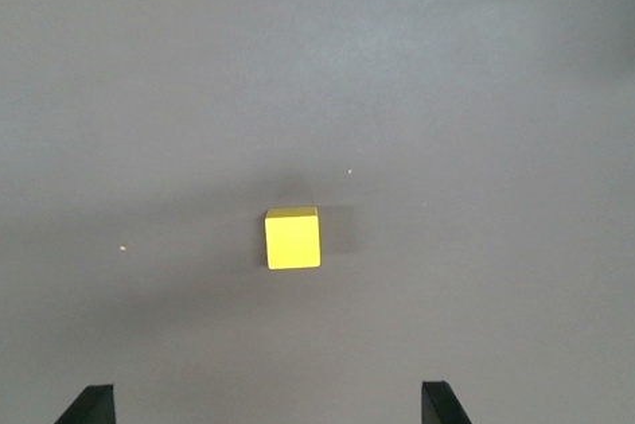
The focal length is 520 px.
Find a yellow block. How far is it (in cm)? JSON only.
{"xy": [289, 226], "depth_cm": 48.9}
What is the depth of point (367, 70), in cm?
49.8
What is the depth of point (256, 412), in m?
0.566
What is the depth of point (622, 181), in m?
0.515
